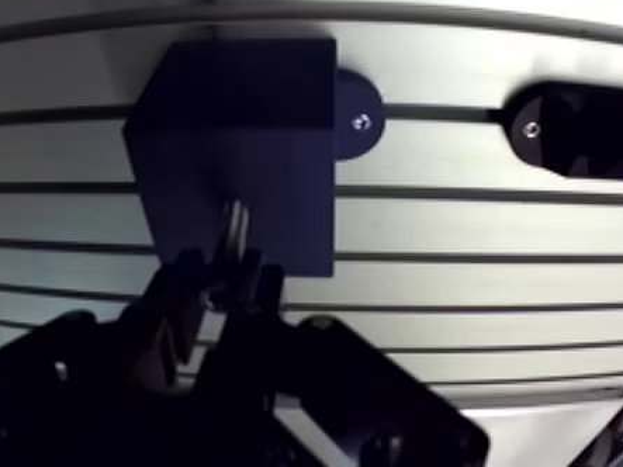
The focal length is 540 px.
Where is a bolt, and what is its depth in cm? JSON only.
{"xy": [362, 120], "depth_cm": 24.3}
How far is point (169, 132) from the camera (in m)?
0.178
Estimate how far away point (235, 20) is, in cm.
22.1
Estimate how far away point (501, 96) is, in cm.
23.9
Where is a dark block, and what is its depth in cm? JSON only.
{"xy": [231, 118], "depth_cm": 17.9}
